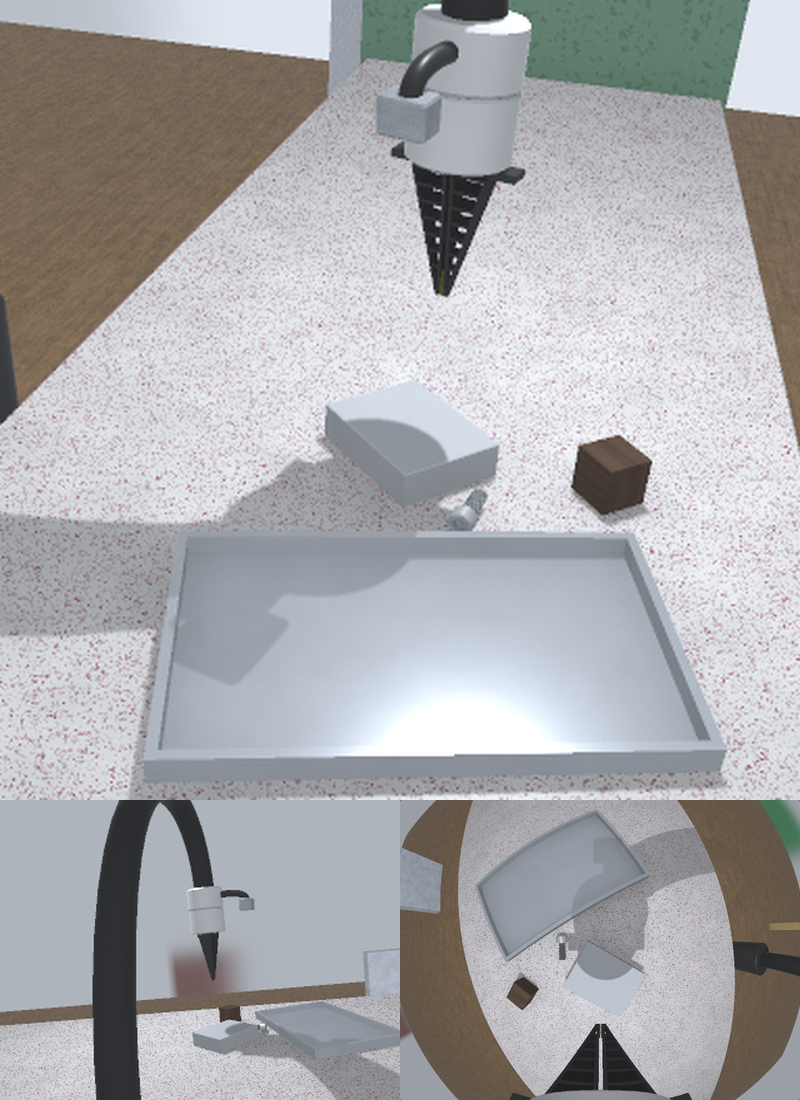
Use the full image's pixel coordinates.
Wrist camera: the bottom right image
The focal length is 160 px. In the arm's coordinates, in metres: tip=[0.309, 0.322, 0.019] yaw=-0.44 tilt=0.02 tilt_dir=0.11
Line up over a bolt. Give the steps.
Bolt: at (562, 949)
Spot straight below the gripper: (599, 991)
Gap right in the picture ≈ -0.061 m
Gap up in the picture ≈ 0.066 m
Picture right, in the arm's axes = (cos(yaw), sin(yaw)) = (cos(-0.44), sin(-0.44)) = (0.905, -0.426)
Picture up, in the arm's axes = (-sin(yaw), cos(yaw)) = (0.426, 0.905)
Move = gap right * picture right + gap up * picture up = -0.061 * (0.905, -0.426) + 0.066 * (0.426, 0.905) = (-0.027, 0.086) m
Goal = tip + move = (0.309, 0.322) + (-0.027, 0.086) = (0.282, 0.408) m
Distance to move = sqrt((-0.027)^2 + 0.086^2) = 0.090 m
Lined up before the move (within 0.02 m)? 0.090 >= 0.02, so no
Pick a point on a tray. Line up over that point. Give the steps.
Tray: at (556, 880)
Spot straight below the gripper: (599, 991)
Gap right in the picture ≈ -0.076 m
Gap up in the picture ≈ 0.189 m
Picture right, in the arm's axes = (cos(yaw), sin(yaw)) = (cos(-0.44), sin(-0.44)) = (0.905, -0.426)
Picture up, in the arm's axes = (-sin(yaw), cos(yaw)) = (0.426, 0.905)
Move = gap right * picture right + gap up * picture up = -0.076 * (0.905, -0.426) + 0.189 * (0.426, 0.905) = (0.012, 0.203) m
Goal = tip + move = (0.309, 0.322) + (0.012, 0.203) = (0.321, 0.525) m
Distance to move = sqrt(0.012^2 + 0.203^2) = 0.203 m
Lined up before the move (within 0.02 m)? 0.203 >= 0.02, so no
